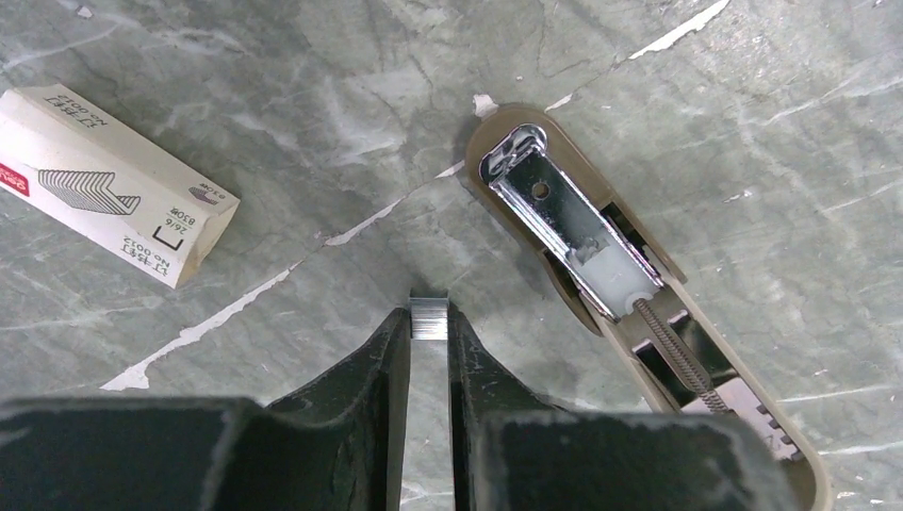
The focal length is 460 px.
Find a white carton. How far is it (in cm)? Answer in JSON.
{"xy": [83, 167], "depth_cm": 11.3}
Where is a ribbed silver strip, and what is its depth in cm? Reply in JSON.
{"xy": [427, 308], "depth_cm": 14.6}
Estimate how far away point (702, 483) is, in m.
0.03
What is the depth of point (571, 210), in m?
0.12
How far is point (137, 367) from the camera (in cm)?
16.9
